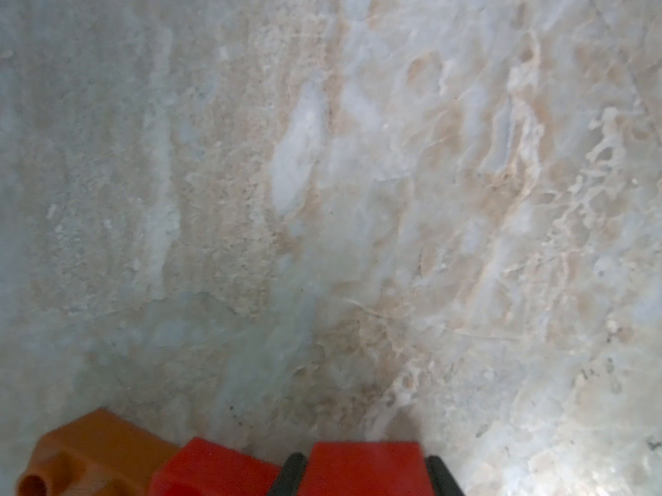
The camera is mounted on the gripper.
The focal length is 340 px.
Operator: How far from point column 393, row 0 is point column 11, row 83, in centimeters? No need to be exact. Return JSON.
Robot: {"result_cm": 12}
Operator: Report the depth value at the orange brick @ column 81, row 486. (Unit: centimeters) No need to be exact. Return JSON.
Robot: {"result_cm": 9}
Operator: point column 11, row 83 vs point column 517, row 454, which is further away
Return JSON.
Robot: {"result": "point column 11, row 83"}
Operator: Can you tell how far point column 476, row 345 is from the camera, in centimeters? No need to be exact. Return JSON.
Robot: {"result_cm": 9}
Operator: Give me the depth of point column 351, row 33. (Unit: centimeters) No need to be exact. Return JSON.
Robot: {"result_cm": 11}
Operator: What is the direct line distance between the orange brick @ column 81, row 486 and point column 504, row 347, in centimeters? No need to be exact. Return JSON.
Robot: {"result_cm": 12}
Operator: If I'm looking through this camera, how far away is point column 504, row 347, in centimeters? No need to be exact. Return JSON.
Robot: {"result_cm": 9}
